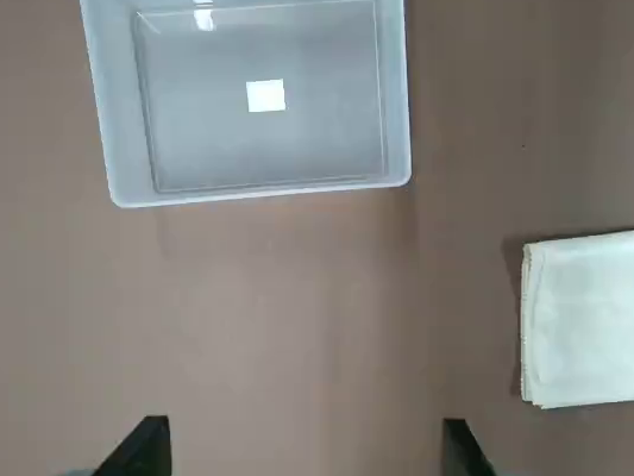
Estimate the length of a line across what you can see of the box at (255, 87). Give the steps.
Actual size ≈ 32.4 cm
Edge pixels: (97, 95), (407, 81)
Size in pixels = √((407 - 97)² + (95 - 81)²) = 310 px
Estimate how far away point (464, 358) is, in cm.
63.7
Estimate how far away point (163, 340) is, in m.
0.62
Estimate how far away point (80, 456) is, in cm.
64.9
